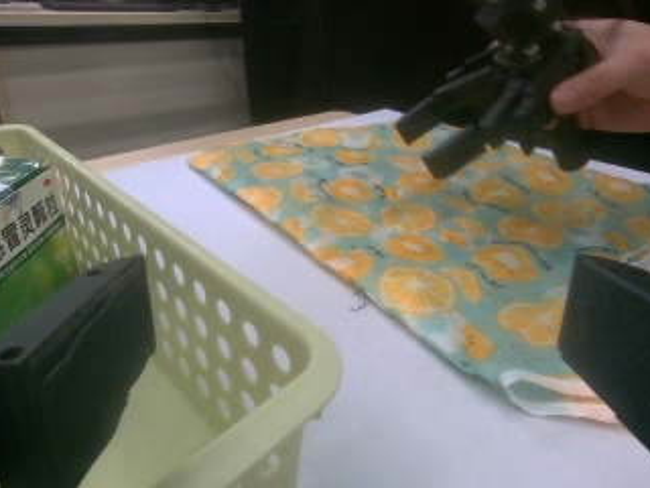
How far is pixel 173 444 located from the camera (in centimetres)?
18.2

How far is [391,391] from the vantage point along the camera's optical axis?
21.8 cm

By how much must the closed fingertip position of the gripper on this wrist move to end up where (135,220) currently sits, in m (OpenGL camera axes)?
(-0.088, 0.018, -0.074)

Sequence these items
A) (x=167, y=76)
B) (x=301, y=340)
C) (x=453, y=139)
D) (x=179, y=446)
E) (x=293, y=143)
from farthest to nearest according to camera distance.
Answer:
1. (x=167, y=76)
2. (x=293, y=143)
3. (x=453, y=139)
4. (x=179, y=446)
5. (x=301, y=340)

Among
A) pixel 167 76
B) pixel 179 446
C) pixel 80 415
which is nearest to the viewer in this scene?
pixel 80 415

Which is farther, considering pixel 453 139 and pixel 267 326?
pixel 453 139

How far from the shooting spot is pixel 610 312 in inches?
3.17

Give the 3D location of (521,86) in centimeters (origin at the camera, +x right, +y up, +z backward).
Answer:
(13.3, 10.7, -30.3)

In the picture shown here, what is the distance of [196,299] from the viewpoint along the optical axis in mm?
166

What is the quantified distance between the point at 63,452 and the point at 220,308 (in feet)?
0.314

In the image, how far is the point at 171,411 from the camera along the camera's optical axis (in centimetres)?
19.5

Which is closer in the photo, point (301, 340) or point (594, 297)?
point (594, 297)

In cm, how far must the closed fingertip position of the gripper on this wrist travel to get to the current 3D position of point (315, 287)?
17.7

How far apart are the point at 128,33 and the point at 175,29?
0.121 m

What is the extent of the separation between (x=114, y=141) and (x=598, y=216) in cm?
147.5

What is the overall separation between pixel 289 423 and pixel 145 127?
1.608 meters

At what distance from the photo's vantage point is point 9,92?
120.9 centimetres

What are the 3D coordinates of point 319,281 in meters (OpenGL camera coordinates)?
(-0.004, -0.025, -0.293)

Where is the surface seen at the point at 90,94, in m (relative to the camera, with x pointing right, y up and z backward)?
(-0.738, 0.469, -1.355)

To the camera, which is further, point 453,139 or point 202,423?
point 453,139

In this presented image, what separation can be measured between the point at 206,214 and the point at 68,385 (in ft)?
1.027

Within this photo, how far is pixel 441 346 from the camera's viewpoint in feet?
0.794

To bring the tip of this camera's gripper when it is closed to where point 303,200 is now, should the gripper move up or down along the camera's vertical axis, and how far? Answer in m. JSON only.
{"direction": "up", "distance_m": 0.046}

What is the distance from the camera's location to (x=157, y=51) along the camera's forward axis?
1441mm

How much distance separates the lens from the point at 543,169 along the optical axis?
0.471m

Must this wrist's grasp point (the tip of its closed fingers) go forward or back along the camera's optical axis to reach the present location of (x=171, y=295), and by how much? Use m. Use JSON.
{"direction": "forward", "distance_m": 0.068}

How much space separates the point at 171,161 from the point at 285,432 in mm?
413
